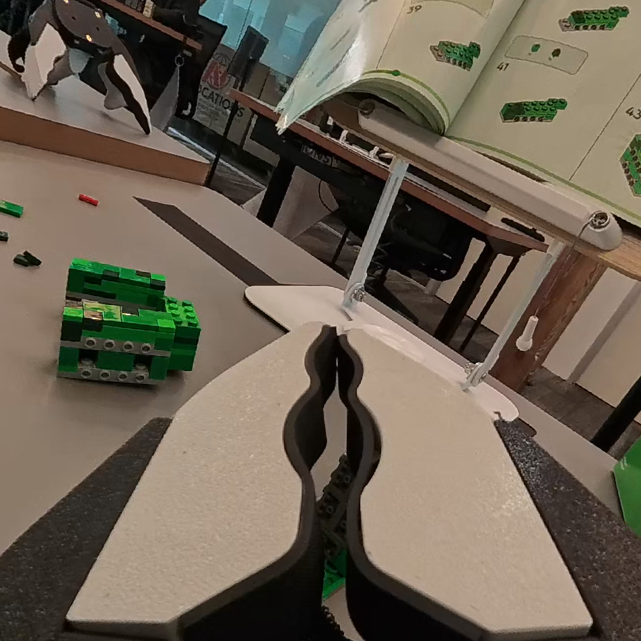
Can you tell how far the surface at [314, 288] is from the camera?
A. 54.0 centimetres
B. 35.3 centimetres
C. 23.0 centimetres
A

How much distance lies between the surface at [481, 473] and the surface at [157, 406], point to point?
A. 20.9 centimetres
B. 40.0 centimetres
A

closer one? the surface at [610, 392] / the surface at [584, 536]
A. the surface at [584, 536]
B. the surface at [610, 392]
A

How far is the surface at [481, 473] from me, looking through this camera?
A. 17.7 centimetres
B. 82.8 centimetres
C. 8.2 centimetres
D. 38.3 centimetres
C

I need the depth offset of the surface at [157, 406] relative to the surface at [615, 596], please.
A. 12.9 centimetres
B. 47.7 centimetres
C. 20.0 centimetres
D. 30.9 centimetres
C

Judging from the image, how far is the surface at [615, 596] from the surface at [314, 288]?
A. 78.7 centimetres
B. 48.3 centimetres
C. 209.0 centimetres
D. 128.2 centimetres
B

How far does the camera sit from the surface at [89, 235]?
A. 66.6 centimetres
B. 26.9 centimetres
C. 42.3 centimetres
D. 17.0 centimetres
C

